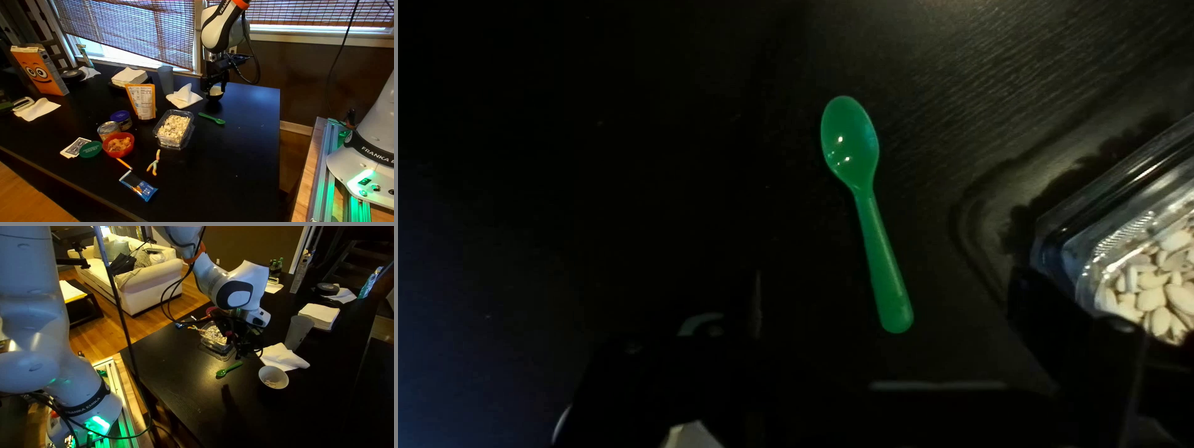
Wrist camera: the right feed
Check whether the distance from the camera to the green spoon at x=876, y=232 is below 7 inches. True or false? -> false
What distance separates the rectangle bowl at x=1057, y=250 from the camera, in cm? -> about 27.6 centimeters
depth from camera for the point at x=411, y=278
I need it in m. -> about 0.312 meters
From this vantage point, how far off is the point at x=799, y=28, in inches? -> about 10.5 inches
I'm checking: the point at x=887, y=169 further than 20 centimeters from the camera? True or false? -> true
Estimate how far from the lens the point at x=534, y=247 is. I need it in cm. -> about 30.4 centimeters
